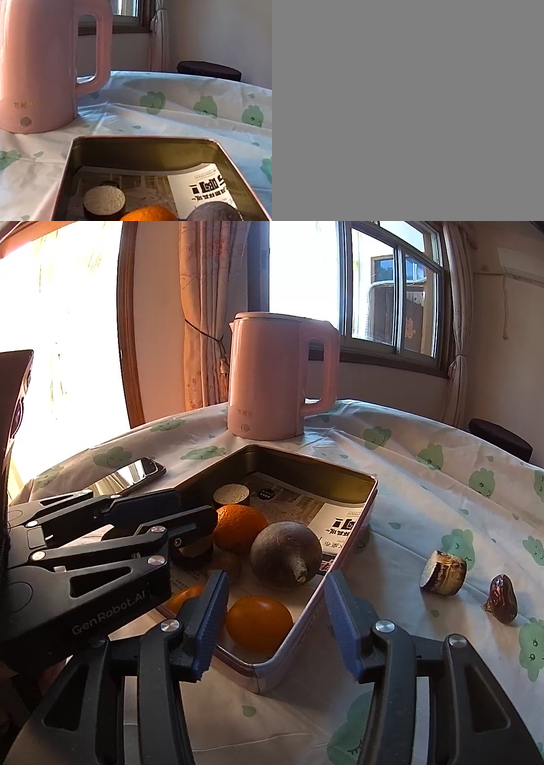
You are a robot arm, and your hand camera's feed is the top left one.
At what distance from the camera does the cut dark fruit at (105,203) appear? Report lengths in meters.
It's 0.169 m away.
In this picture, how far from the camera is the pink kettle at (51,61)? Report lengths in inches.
It's about 13.1 in away.
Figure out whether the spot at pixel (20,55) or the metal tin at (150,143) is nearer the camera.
The metal tin at (150,143) is the nearer one.
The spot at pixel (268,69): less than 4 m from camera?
yes
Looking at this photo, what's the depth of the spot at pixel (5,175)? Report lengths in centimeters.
Close to 23.7 cm.
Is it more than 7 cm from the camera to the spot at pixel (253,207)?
yes
